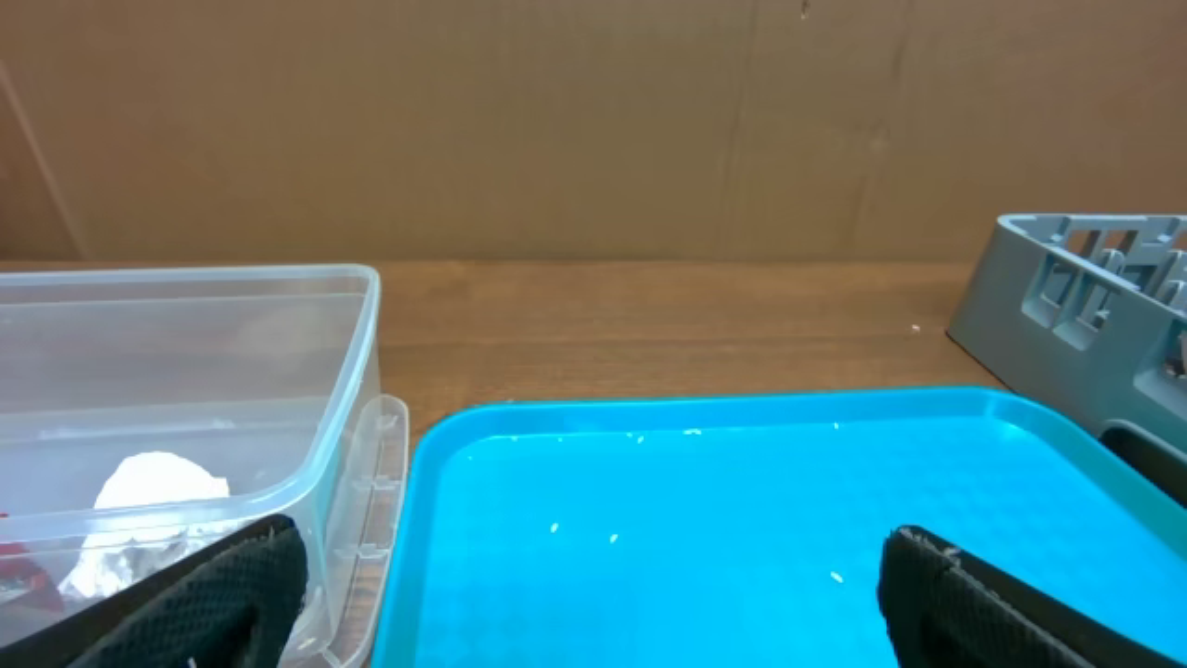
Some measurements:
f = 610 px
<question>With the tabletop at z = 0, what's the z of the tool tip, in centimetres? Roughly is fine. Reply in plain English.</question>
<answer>The drop is 17 centimetres.</answer>
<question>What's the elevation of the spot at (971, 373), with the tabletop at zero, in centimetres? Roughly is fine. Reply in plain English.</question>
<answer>It's 0 centimetres up.</answer>
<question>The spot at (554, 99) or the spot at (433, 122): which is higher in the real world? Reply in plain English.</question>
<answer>The spot at (554, 99) is higher.</answer>
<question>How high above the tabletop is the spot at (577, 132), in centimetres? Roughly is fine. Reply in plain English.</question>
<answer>Its height is 12 centimetres.</answer>
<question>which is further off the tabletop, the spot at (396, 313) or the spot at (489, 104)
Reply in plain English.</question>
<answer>The spot at (489, 104) is higher.</answer>
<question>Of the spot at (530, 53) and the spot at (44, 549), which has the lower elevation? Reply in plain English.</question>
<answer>The spot at (44, 549) is lower.</answer>
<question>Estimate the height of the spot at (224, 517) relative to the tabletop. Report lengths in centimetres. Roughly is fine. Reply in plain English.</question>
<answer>Its height is 10 centimetres.</answer>
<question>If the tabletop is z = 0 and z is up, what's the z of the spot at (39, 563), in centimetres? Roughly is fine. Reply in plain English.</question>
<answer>It's 9 centimetres up.</answer>
